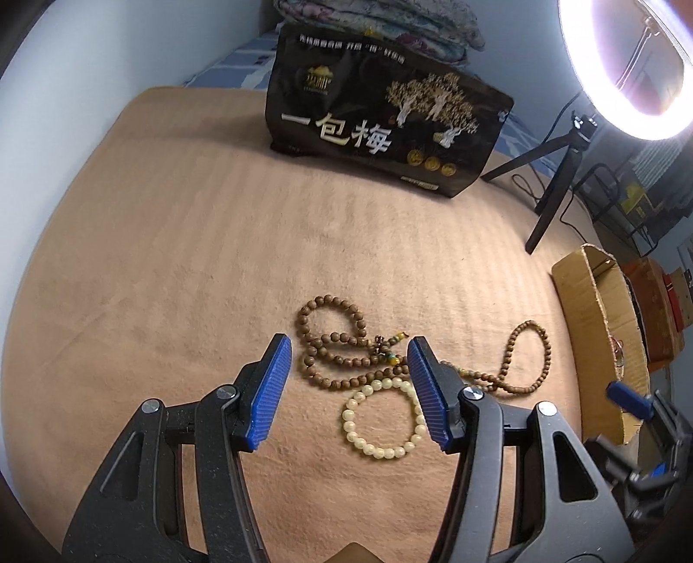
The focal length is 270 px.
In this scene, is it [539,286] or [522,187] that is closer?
[539,286]

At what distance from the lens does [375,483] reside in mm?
137

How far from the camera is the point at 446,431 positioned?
0.216 ft

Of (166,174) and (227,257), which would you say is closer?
(227,257)

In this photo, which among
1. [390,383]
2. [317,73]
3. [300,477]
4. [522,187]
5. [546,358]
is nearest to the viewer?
[300,477]

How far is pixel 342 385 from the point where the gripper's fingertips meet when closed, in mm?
55

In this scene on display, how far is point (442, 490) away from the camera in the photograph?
0.140 metres

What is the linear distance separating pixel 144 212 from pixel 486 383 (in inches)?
13.21

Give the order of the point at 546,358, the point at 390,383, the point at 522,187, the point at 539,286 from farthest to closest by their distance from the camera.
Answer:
the point at 522,187, the point at 539,286, the point at 546,358, the point at 390,383

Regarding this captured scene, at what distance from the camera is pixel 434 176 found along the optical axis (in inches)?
10.39

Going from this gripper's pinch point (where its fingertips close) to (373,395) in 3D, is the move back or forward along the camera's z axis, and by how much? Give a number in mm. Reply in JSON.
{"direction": "forward", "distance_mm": 40}

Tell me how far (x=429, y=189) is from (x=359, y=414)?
24.9 centimetres

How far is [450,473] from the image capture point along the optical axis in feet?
0.485

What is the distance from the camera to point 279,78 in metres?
0.197

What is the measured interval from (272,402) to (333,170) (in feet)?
0.788

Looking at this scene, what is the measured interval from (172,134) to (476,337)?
15.64 inches

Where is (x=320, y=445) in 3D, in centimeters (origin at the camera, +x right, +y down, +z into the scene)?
(-1.7, 11.0, 14.4)

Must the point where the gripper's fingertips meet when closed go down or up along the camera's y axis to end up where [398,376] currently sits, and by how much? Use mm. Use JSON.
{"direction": "down", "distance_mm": 39}

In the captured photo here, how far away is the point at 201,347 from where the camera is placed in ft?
0.506

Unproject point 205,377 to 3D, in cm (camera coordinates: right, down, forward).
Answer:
(-9.2, 6.8, 14.6)

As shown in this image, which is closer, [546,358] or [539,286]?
[546,358]

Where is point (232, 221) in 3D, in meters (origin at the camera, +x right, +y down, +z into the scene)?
(-0.097, -0.043, 0.207)

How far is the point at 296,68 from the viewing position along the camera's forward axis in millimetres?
190

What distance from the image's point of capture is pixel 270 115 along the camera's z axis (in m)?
0.225

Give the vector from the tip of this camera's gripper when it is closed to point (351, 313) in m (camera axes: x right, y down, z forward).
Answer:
(0.004, -0.005, 0.064)

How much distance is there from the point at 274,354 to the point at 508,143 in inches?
27.17

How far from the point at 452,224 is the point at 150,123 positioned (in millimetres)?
406
